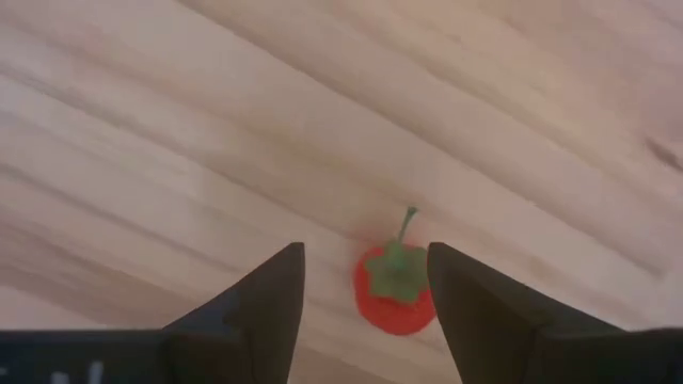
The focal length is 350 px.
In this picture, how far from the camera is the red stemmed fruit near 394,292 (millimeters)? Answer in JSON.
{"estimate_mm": 135}
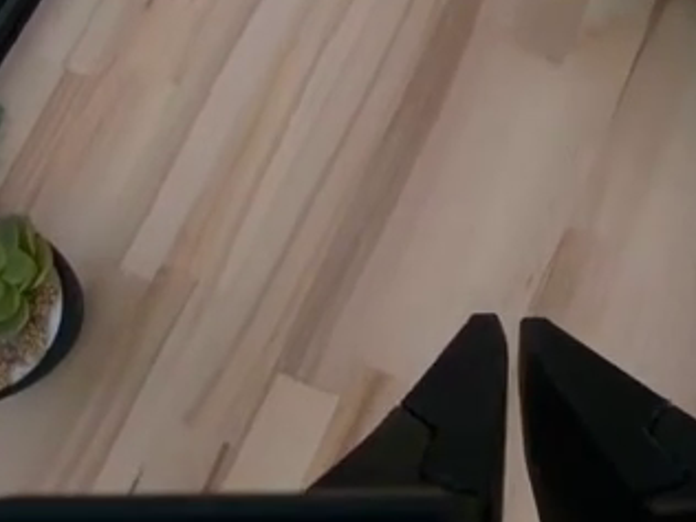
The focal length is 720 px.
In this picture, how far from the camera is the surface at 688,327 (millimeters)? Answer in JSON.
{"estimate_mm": 454}
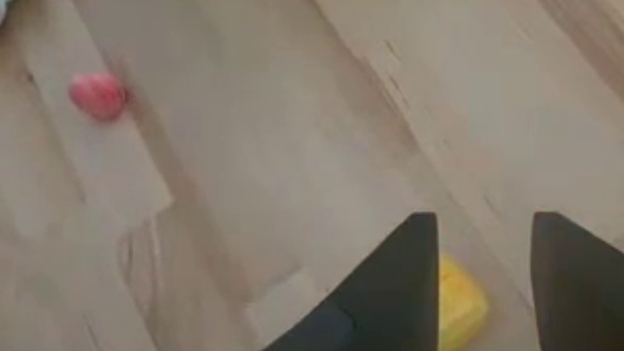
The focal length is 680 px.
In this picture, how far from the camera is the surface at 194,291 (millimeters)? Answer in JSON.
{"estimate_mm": 408}
